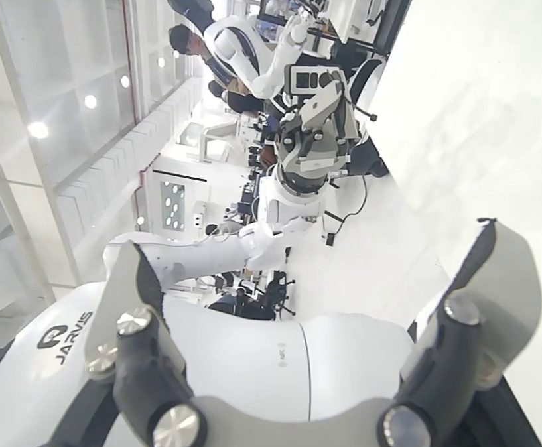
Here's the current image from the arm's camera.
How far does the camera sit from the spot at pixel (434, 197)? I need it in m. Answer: It's 0.354 m away.
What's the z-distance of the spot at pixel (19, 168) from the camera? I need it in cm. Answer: Estimated at 367.9 cm.
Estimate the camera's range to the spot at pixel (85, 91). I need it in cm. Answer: Its depth is about 446.5 cm.
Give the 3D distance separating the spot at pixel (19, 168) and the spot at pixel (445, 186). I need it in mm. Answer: approx 4547 mm
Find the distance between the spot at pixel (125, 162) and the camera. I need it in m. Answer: It's about 5.037 m away.
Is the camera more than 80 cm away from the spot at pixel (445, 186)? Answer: No
